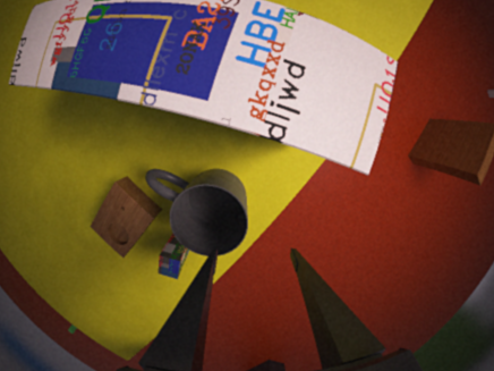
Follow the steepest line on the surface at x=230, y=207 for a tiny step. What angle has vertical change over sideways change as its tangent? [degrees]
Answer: 0
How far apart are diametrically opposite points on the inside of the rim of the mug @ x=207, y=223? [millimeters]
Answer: 68
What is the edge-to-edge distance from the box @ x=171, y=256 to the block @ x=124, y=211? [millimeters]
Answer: 29
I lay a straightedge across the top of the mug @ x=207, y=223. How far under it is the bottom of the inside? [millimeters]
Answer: 68
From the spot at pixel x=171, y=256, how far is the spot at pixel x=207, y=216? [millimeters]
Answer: 68
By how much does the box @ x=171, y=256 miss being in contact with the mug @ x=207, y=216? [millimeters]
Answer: 27
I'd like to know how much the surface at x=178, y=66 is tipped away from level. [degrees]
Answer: 0
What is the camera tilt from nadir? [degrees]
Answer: 15
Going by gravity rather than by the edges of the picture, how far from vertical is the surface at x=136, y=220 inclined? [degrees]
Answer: 90
